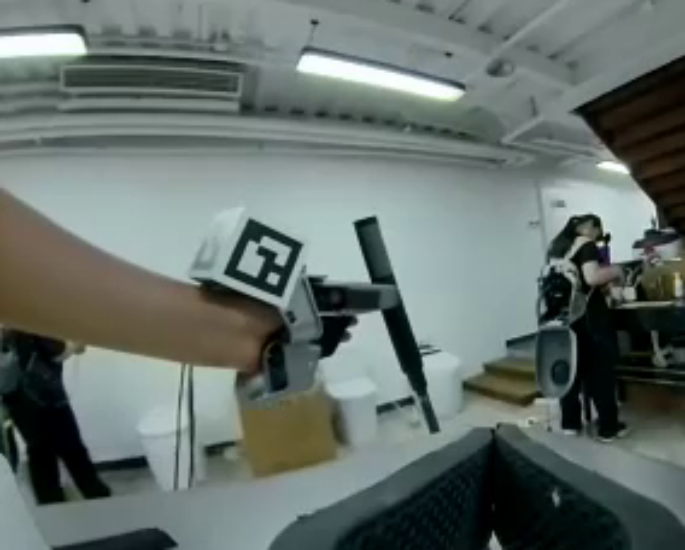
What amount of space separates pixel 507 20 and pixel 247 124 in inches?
81.10

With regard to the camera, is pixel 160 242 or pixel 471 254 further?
pixel 471 254

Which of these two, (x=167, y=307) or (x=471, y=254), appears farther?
(x=471, y=254)

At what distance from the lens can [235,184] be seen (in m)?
3.28

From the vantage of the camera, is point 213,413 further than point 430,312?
No

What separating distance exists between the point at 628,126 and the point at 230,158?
3.74 m

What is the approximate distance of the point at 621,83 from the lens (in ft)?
6.86

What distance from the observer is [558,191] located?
14.073 ft

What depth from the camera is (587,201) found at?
445.0 cm

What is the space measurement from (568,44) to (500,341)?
315.8 cm

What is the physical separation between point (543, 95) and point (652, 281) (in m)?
2.05

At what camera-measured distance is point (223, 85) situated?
255.0 cm

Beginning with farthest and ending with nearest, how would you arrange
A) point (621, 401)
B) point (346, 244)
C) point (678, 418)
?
point (346, 244)
point (621, 401)
point (678, 418)

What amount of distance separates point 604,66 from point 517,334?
3.07 m

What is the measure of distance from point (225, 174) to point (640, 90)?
12.294ft

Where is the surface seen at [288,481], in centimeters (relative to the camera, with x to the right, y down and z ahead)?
(-22.9, 71.2, 127.5)

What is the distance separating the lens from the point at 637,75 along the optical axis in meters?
1.97

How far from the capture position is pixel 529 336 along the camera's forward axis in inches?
157.60

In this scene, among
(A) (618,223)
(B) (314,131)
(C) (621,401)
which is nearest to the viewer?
(C) (621,401)

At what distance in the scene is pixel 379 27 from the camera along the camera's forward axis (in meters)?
1.95

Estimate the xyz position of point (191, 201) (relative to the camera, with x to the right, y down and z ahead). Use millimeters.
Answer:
(-1272, -584, 3183)

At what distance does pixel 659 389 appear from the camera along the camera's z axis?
185.3 cm

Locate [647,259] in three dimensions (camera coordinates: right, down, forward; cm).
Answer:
(232.9, -10.2, 216.3)
